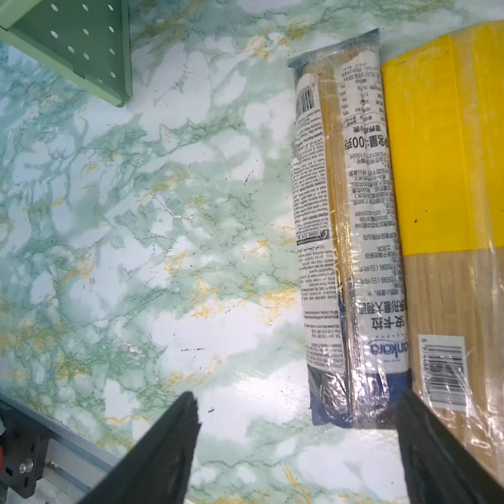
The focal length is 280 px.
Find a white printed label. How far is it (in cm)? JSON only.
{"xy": [311, 187], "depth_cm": 20.8}
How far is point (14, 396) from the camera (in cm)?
35.3
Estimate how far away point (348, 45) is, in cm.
21.6
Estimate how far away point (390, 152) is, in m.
0.205
